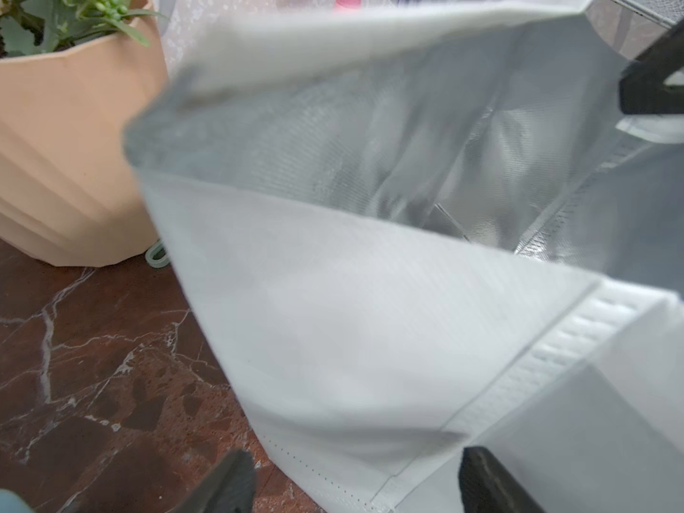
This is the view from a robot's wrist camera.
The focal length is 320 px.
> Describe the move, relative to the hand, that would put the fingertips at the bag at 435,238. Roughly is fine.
0.01m to the right, 0.07m up and 0.01m back in the gripper frame.
